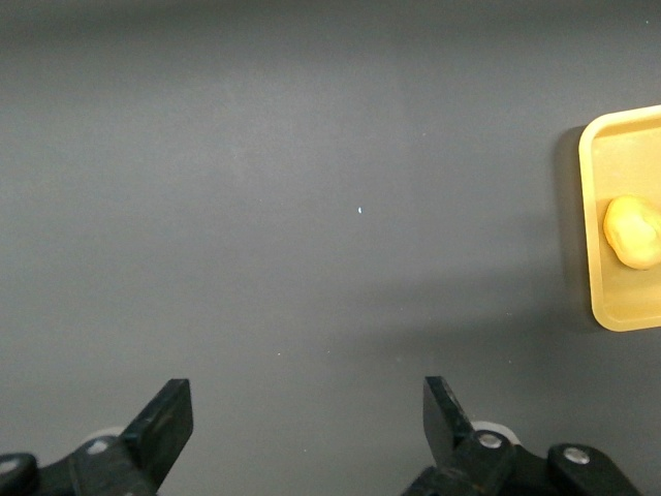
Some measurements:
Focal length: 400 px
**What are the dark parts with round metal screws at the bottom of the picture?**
Gripper fingers

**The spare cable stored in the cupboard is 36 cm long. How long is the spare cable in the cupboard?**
36 cm

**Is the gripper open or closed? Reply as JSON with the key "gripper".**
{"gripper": "open"}

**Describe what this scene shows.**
A plain grey surface fills most of the view, with a yellow tray holding a rounded yellow item at the right edge. Two black gripper fingers reach in from the bottom of the picture.

**What's the distance from my viewpoint to the tray seen at 610,311, in inches? Digits only.**
20.1

